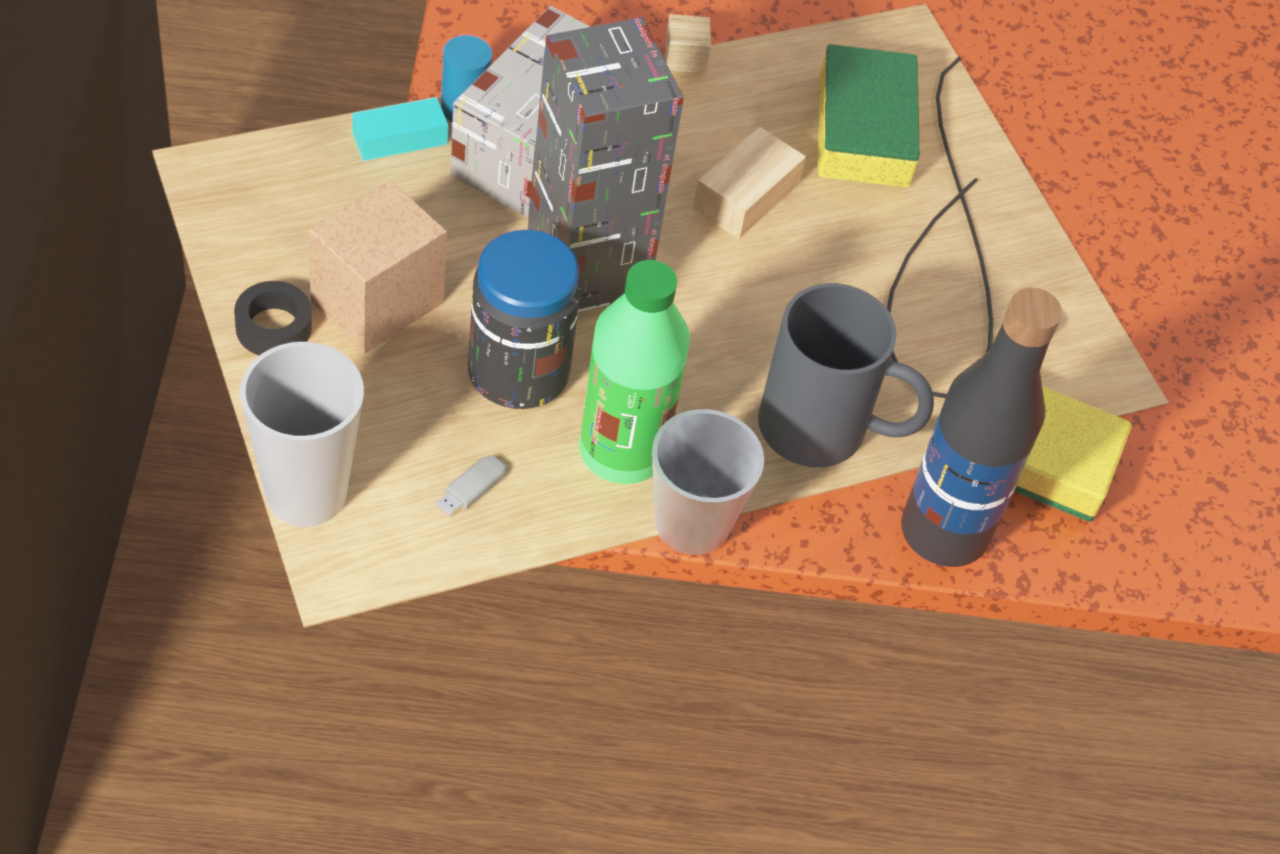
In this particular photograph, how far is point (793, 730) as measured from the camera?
6.949ft

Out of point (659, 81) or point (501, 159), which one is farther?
point (501, 159)

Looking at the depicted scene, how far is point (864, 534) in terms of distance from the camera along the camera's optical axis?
1387 mm

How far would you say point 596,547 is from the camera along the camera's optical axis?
1.36 metres

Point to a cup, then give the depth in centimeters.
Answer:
[706,470], 136.9 centimeters

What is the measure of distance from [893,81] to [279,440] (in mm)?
581

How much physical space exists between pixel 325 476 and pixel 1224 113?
0.78m

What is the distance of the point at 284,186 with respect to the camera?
4.934 ft

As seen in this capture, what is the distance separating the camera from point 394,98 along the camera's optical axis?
8.387ft

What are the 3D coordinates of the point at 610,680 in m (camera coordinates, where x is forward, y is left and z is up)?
(2.129, 0.029, -0.253)

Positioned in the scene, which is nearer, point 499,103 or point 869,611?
point 499,103

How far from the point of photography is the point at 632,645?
215.5 cm

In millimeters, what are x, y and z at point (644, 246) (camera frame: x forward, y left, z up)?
(1432, -3, 121)

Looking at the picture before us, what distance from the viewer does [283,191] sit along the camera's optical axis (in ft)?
4.92

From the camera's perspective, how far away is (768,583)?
1378mm

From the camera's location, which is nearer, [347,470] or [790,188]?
[347,470]

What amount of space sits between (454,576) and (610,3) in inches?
21.02

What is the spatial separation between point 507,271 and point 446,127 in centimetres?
23.2
